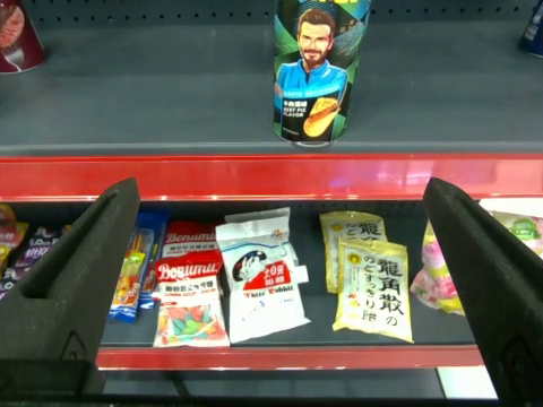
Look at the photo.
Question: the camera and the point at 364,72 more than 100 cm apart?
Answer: no

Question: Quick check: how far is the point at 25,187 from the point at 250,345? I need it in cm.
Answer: 45.0 cm

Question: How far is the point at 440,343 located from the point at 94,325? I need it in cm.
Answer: 69.6 cm

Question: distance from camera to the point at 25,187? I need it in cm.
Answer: 30.7 cm

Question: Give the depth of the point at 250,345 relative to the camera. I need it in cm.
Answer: 63.3 cm

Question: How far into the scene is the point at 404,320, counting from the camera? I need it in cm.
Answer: 66.3 cm

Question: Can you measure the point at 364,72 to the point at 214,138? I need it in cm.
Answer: 20.5 cm

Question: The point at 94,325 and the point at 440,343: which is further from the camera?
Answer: the point at 440,343

